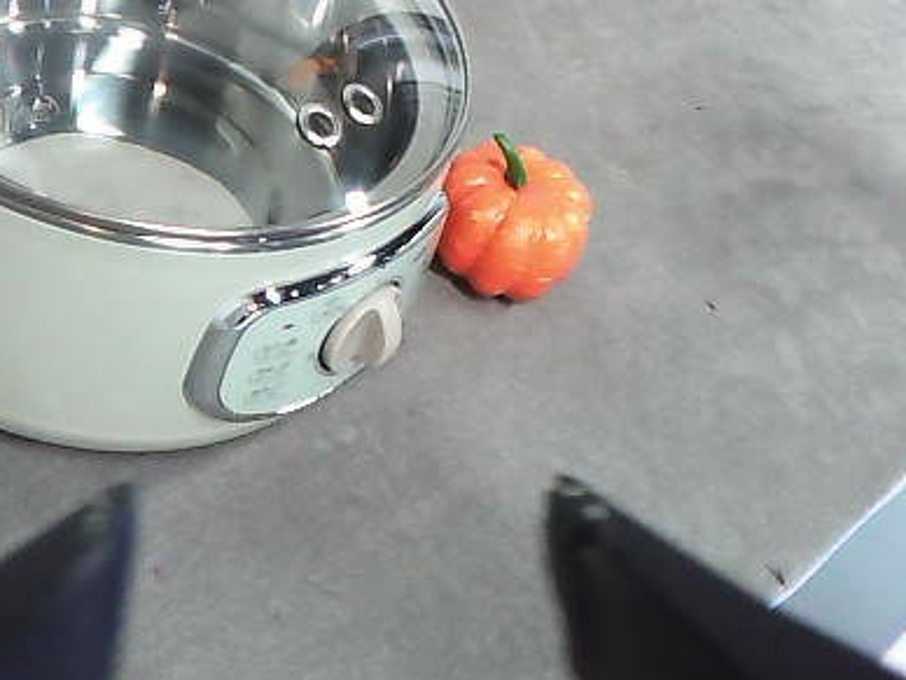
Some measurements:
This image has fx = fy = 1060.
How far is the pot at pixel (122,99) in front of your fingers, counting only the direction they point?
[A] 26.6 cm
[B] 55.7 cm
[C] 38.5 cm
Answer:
C
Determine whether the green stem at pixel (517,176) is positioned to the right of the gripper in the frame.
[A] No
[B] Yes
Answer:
B
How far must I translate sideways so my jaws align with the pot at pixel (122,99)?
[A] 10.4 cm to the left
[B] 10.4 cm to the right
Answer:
A
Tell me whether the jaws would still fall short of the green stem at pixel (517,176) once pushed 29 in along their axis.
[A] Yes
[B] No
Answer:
B
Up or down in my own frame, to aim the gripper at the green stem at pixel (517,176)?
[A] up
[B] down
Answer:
B
